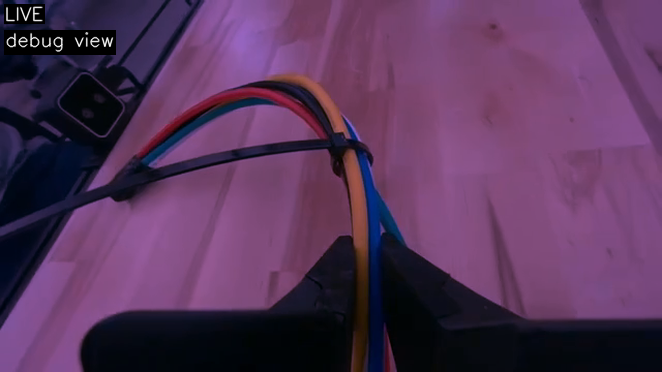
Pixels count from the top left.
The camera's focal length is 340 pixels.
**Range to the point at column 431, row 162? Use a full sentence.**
The photo places the point at column 431, row 162 at a depth of 18.2 cm.

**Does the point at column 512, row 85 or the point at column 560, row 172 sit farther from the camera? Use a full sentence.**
Given the point at column 512, row 85 and the point at column 560, row 172, the farther one from the lens is the point at column 512, row 85.

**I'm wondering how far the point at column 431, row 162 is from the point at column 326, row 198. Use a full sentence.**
The point at column 326, row 198 and the point at column 431, row 162 are 6.1 cm apart.

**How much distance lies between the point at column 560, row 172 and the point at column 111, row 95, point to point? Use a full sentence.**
As the crow flies, the point at column 560, row 172 to the point at column 111, row 95 is 33.5 cm.

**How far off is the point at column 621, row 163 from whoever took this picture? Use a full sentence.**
From where the picture was taken, the point at column 621, row 163 is about 14.8 cm away.

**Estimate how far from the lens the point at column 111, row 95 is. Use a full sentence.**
The depth of the point at column 111, row 95 is 28.8 cm.

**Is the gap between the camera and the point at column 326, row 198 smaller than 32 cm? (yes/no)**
yes

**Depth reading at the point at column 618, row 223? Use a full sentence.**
Relative to the camera, the point at column 618, row 223 sits at a depth of 13.5 cm.

